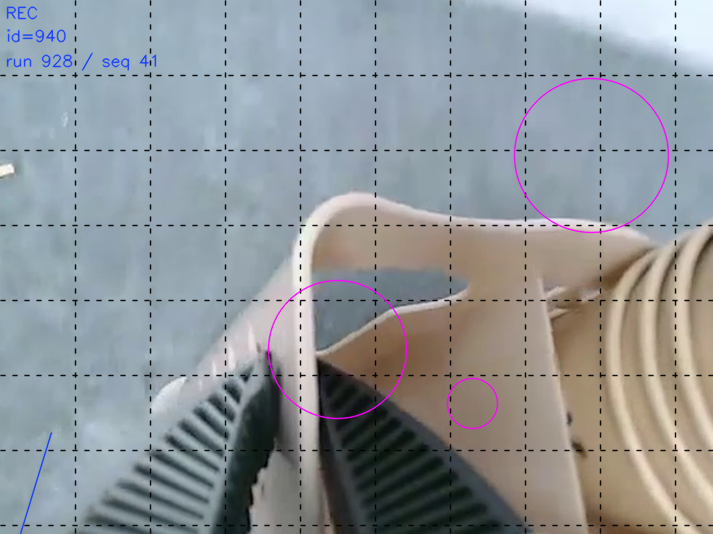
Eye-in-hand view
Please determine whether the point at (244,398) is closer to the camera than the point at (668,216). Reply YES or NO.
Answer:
YES.
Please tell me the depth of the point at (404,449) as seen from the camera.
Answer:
Approximately 99 mm.
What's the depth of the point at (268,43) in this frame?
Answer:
It's about 316 mm away.
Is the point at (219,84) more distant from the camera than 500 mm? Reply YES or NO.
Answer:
NO.
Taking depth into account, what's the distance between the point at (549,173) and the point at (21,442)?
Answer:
Roughly 266 mm.
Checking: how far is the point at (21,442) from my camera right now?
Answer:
Around 253 mm.
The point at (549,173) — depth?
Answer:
324 mm.
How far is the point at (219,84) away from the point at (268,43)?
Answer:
Approximately 33 mm.
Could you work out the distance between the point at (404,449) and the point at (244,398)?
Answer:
About 31 mm.
